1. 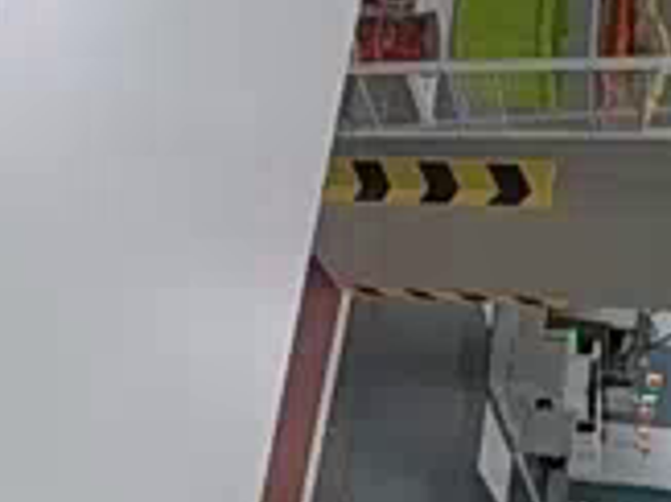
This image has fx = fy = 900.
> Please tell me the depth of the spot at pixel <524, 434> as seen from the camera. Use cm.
851cm.
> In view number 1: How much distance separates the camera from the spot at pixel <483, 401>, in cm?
664cm.
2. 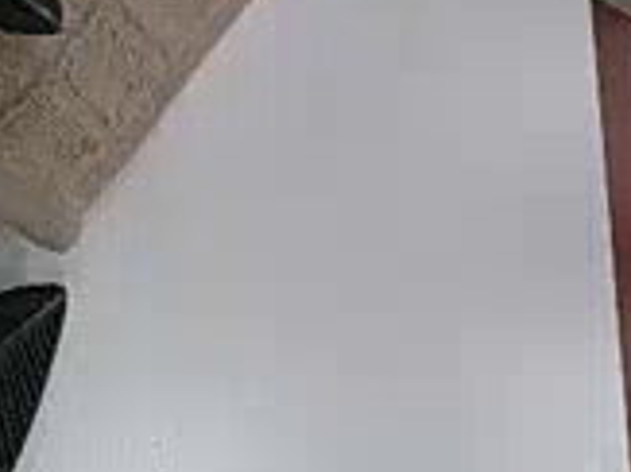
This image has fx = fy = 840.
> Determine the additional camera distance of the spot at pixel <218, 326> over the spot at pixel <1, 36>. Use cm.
5cm.
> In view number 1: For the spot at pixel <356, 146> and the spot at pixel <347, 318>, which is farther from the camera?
The spot at pixel <347, 318>.
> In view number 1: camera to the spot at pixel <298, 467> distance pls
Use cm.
302cm.
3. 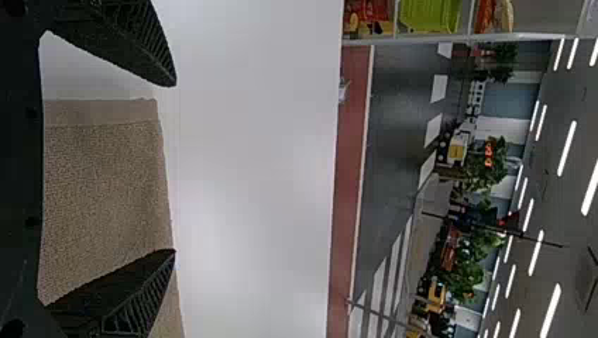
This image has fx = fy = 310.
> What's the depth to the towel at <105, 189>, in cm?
23cm.
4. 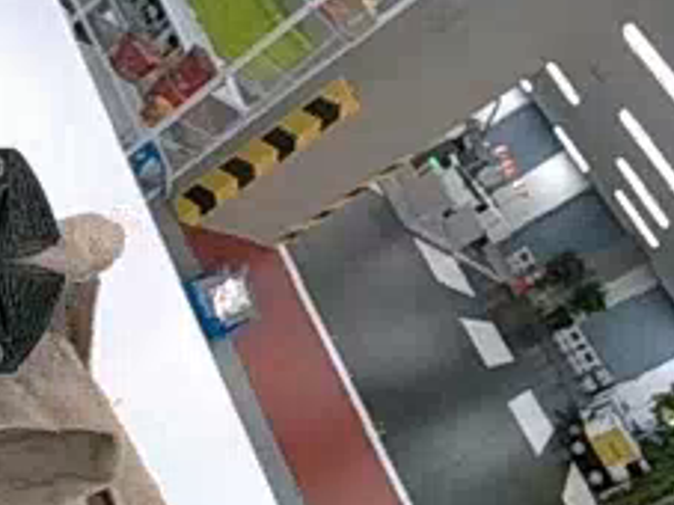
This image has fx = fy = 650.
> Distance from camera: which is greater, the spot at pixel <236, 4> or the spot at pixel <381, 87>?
The spot at pixel <381, 87>.
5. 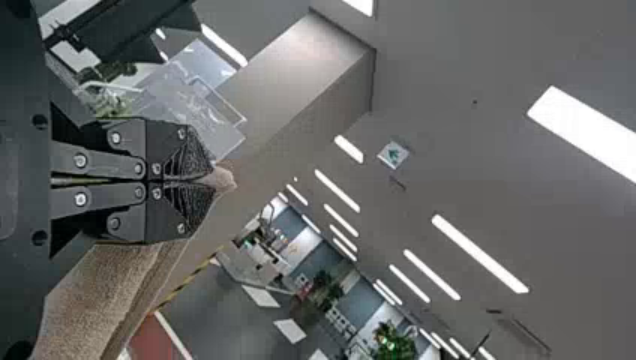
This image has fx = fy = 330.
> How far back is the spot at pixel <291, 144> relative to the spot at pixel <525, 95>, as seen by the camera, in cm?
76cm.
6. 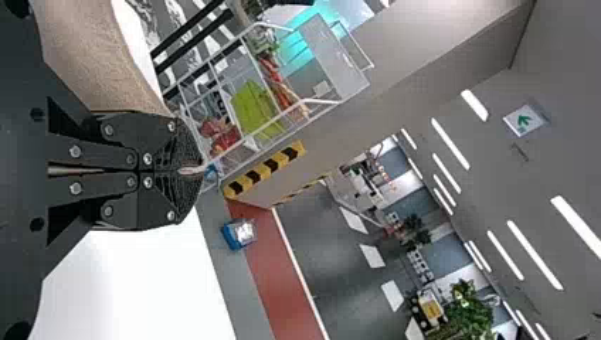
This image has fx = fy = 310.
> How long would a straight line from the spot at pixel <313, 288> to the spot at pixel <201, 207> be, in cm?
166cm.
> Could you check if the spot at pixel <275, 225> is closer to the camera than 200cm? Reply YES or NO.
NO.
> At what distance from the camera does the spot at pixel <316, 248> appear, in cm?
405cm.
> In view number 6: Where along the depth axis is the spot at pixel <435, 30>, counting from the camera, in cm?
228cm.
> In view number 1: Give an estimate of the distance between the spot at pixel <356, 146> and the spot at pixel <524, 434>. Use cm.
659cm.
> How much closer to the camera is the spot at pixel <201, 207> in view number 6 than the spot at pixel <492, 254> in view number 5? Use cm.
132cm.
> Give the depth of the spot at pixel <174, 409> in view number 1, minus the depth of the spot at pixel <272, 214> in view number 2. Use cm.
21cm.
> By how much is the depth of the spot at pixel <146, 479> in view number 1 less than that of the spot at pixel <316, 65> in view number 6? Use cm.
220cm.
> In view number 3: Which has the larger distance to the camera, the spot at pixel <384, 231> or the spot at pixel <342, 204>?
The spot at pixel <384, 231>.
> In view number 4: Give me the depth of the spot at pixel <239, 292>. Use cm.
219cm.
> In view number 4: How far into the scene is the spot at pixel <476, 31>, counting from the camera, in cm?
225cm.
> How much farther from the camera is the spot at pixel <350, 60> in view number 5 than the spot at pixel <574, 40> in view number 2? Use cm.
204cm.
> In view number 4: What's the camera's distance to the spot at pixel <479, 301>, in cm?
835cm.
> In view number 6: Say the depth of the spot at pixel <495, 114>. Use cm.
363cm.
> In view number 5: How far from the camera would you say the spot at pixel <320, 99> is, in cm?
244cm.
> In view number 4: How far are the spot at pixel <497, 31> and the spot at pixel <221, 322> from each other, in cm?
139cm.
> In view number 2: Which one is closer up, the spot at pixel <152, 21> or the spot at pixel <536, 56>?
The spot at pixel <152, 21>.
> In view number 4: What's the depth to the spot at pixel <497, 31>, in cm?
231cm.
